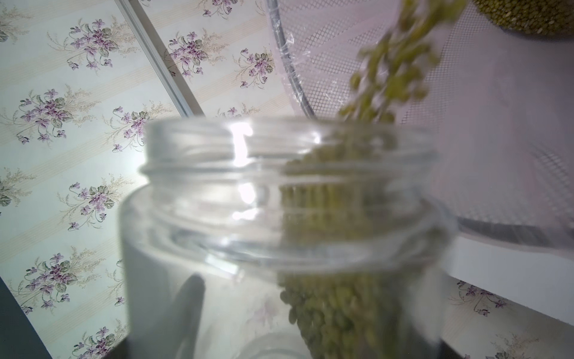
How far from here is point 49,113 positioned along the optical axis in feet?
1.676

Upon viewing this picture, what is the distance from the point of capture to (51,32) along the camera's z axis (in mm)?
511

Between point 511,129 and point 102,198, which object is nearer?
point 511,129

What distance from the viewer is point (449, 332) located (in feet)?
1.555

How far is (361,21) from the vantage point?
0.613 feet

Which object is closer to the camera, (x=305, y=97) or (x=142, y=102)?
(x=305, y=97)

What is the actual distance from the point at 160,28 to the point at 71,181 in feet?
1.490

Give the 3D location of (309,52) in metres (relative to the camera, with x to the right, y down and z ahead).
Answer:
(0.024, -0.106, 0.184)

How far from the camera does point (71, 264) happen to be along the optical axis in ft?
1.678

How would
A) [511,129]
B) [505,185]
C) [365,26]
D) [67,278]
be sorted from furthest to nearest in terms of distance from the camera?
[67,278], [365,26], [511,129], [505,185]

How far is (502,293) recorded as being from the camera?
0.420 meters

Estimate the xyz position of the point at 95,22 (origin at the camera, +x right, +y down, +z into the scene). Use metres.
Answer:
(-0.499, -0.384, 0.533)

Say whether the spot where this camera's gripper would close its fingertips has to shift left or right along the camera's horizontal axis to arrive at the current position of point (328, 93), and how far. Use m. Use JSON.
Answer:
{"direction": "right", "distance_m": 0.043}

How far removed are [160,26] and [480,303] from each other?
1.082 meters

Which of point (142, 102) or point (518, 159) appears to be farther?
point (142, 102)

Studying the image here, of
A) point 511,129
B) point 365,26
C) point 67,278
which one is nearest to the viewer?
point 511,129

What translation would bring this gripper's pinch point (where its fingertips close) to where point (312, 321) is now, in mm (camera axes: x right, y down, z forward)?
(32, 97, 124)

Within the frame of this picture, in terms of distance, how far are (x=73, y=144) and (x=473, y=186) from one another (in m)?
0.777

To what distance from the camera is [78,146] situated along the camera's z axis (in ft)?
1.722

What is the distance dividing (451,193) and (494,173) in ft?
0.077

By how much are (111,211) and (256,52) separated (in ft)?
1.948

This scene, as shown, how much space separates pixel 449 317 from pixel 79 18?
3.883ft

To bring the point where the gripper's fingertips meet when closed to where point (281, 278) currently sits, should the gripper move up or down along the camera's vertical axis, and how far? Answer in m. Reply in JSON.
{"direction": "down", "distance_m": 0.076}

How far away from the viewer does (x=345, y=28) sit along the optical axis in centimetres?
18.5

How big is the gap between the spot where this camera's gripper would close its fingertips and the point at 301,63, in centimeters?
17.4

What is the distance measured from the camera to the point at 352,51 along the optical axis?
0.631ft

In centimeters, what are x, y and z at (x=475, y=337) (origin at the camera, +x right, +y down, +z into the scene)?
(42.1, 32.8, 44.1)
